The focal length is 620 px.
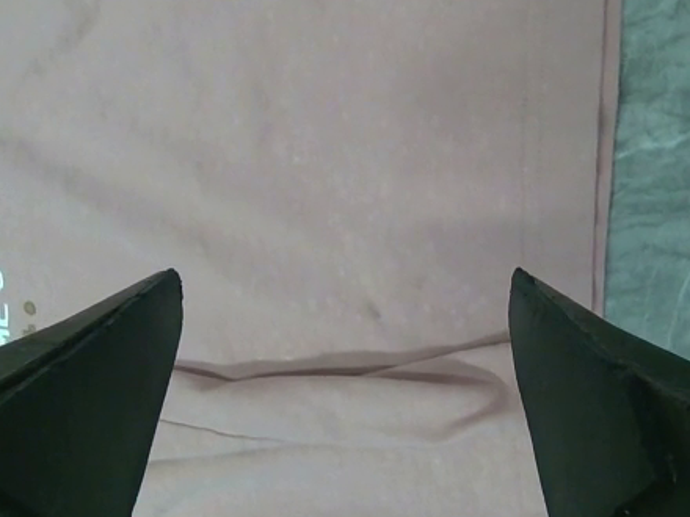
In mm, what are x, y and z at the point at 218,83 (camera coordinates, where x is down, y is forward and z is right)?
(-74, 257, -53)

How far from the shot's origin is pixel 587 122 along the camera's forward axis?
0.218 meters

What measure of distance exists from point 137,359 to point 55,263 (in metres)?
0.214

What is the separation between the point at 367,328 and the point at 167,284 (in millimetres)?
139

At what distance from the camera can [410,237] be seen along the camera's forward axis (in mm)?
252

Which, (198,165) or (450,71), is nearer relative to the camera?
(450,71)

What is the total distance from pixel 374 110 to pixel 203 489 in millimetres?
211

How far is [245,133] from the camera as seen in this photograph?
26.0 centimetres

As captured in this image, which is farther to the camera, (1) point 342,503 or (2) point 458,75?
(1) point 342,503

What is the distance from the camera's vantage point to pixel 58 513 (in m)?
0.096

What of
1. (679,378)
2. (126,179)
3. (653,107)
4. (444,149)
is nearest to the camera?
(679,378)

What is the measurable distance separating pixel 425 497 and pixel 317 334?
89 mm

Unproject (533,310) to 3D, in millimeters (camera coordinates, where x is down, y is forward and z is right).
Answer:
(11, 125, 38)

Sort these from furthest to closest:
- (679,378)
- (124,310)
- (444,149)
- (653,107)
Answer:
1. (444,149)
2. (653,107)
3. (124,310)
4. (679,378)

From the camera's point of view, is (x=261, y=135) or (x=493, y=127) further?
(x=261, y=135)

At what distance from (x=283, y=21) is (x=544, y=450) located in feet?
0.624

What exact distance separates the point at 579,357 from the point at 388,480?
20.9 cm

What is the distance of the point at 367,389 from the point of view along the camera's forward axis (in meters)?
0.277

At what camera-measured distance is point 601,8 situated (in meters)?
0.206

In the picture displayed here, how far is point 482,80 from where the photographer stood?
226mm

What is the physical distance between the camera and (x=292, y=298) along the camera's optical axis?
276 millimetres

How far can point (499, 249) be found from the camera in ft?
0.795

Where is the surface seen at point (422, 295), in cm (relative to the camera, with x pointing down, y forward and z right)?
(1.5, 25.7, 3.2)
